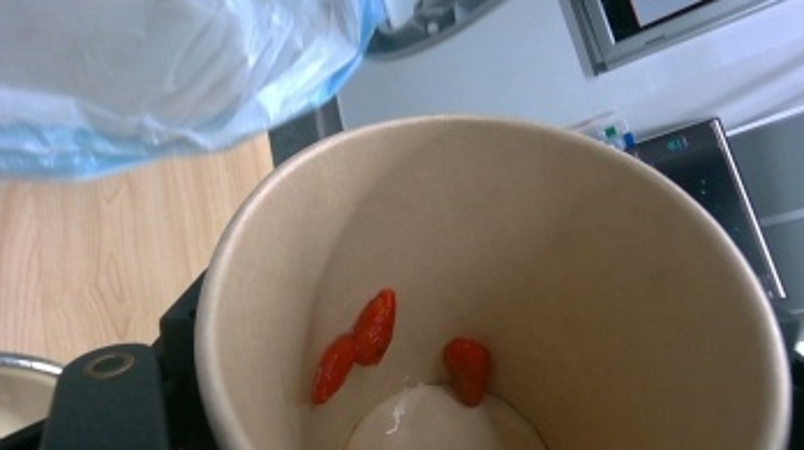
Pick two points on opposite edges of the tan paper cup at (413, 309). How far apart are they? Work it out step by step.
Physical size ≈ 7.7 cm
Opposite edges: (199, 309), (770, 309)
Apparent size = 770 - 199 = 571 px
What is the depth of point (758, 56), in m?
1.205
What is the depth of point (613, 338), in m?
0.093
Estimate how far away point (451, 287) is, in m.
0.121
